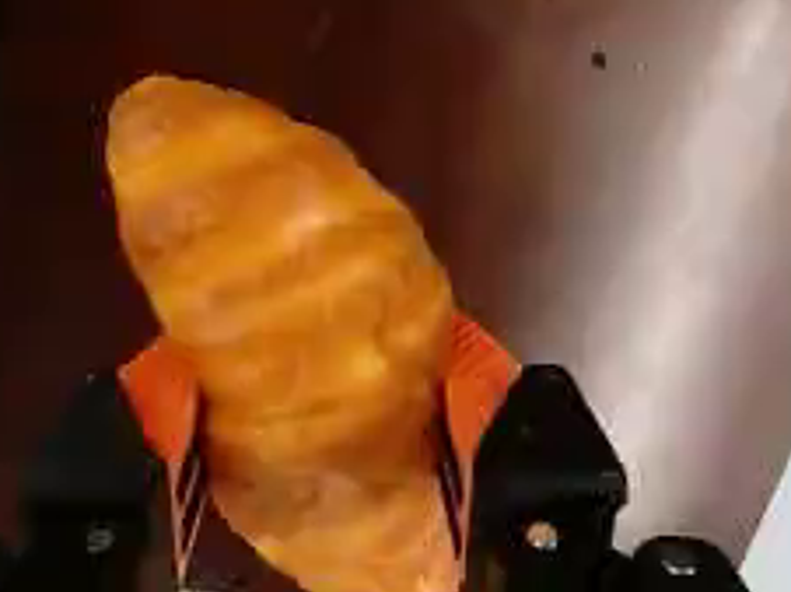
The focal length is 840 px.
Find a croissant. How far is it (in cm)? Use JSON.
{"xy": [288, 274], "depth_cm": 15.0}
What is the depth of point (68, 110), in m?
0.275
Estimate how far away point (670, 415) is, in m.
0.347
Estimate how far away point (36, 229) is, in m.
0.281
